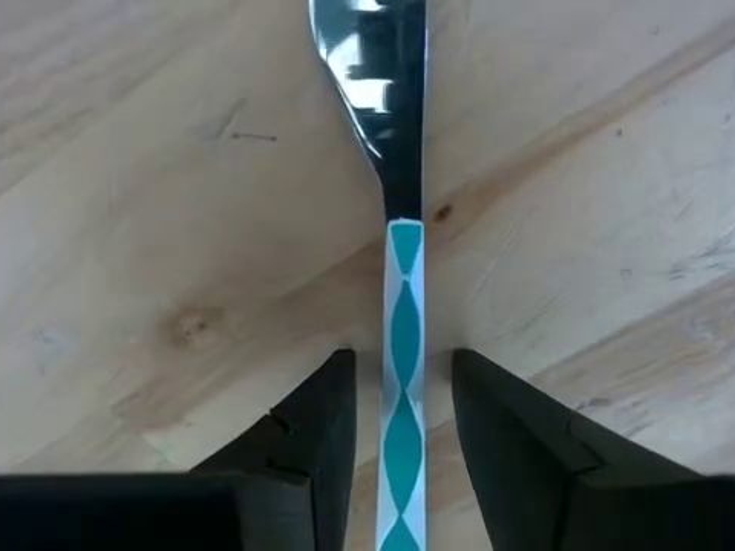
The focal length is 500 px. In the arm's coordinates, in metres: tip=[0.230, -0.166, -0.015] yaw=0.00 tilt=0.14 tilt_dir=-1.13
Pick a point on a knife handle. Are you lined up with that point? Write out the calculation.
Knife handle: pixel (403, 381)
Going straight down, the gripper lands at: (400, 367)
Offset right in the picture ≈ -0.001 m
Offset up in the picture ≈ 0.003 m
Picture right, in the arm's axes = (cos(yaw), sin(yaw)) = (cos(0.00), sin(0.00)) = (1.000, 0.000)
Picture up, in the arm's axes = (-sin(yaw), cos(yaw)) = (0.000, 1.000)
Move = offset right · picture right + offset up · picture up = -0.001 · (1.000, 0.000) + 0.003 · (0.000, 1.000) = (-0.001, 0.003) m
Target = tip + move = (0.230, -0.166) + (-0.001, 0.003) = (0.229, -0.163) m
Length of the move = √((-0.001)² + 0.003²) = 0.003 m
Lined up (within 0.02 m)? 0.003 < 0.02, so yes
